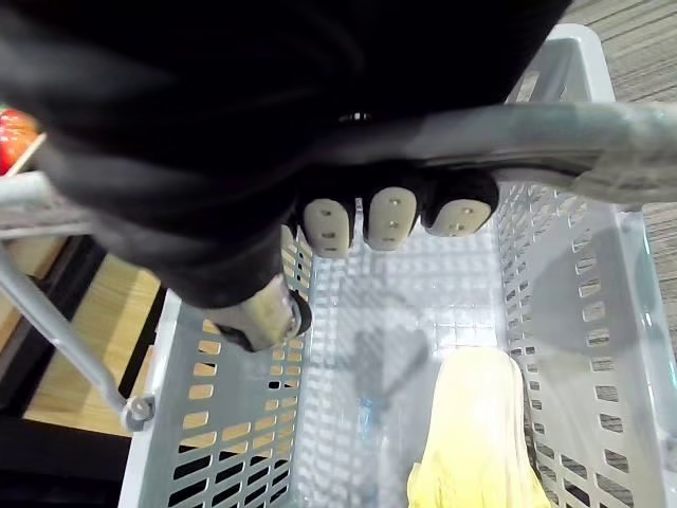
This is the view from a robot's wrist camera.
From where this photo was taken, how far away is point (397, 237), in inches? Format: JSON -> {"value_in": 3.7}
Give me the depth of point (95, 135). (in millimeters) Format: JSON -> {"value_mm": 46}
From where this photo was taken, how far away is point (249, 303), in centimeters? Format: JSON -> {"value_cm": 8.2}
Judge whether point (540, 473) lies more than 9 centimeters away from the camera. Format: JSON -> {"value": true}
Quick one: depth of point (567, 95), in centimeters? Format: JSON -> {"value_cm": 18.2}
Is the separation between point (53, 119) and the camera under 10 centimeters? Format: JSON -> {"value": true}
